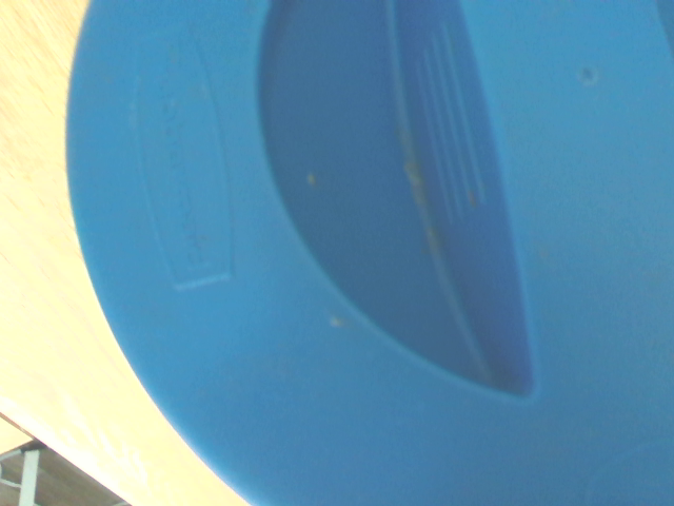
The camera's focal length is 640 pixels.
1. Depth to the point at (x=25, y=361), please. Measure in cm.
44.0 cm
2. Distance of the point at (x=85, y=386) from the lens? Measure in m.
0.476 m
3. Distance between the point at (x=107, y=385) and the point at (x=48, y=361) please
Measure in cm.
5.1 cm
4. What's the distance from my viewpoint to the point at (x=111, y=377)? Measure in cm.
47.5 cm
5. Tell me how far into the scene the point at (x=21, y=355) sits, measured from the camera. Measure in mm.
435 mm
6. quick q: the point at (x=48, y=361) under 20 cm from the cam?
no
